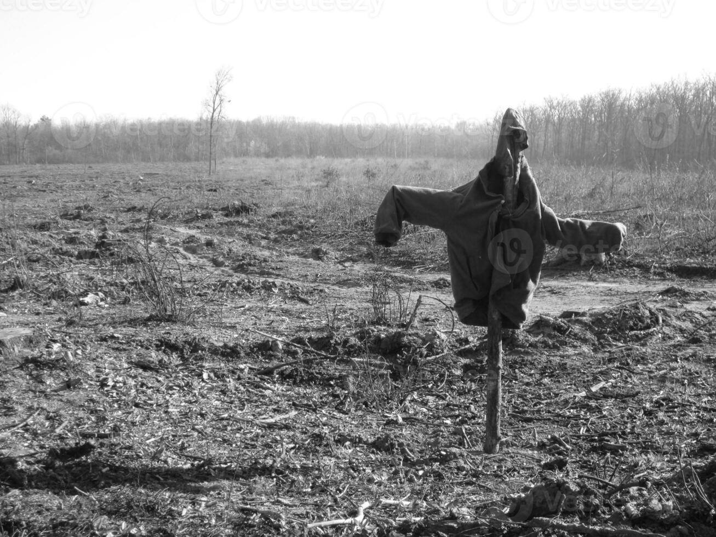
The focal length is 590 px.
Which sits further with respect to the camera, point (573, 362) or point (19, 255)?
point (19, 255)

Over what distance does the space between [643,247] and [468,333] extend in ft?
16.5

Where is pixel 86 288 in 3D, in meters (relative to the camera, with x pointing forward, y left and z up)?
(6.37, 2.94, -0.22)

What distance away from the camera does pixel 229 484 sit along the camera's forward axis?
9.39ft

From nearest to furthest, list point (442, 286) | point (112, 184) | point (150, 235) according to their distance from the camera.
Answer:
point (442, 286), point (150, 235), point (112, 184)

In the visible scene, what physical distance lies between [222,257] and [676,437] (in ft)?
24.3

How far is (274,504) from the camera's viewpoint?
8.93 ft

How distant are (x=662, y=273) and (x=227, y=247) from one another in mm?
6849

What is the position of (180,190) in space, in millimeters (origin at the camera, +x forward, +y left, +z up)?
(19969, 6032, 2634)

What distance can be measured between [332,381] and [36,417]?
6.43 ft

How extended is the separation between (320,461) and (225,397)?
3.53 ft

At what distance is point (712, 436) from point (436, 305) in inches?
139

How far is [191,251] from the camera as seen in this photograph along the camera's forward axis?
32.6 feet

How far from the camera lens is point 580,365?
15.8 feet

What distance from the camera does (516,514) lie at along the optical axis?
2504mm

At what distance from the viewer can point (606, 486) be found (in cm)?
282

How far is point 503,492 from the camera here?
2.89 meters

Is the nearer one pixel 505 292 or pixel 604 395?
pixel 505 292

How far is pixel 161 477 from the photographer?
2879mm

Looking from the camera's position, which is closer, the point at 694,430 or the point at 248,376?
the point at 694,430

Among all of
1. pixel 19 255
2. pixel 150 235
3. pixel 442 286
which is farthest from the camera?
pixel 150 235

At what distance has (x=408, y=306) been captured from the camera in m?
6.34

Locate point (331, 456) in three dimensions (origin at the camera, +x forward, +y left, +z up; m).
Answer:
(3.25, 0.15, -1.04)
